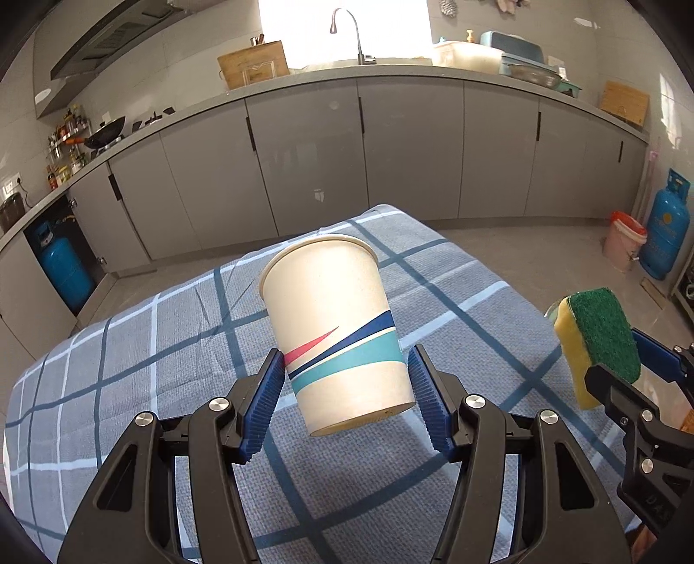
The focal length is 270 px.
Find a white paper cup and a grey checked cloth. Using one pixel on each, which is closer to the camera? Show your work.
White paper cup: at (321, 288), depth ≈ 12.0 cm
Grey checked cloth: at (365, 494), depth ≈ 14.2 cm
Comparison: 12.0 < 14.2
Closer: white paper cup
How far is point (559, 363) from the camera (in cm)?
18.3
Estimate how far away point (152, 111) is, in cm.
112.3
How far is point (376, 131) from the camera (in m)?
0.913
